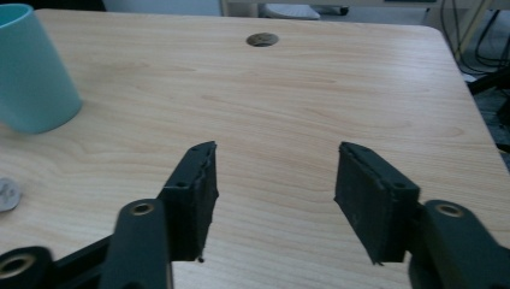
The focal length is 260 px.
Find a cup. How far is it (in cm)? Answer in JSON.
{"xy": [40, 99], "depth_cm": 24.9}
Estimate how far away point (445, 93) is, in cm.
27.0
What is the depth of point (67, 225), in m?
0.189
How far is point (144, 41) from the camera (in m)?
0.414
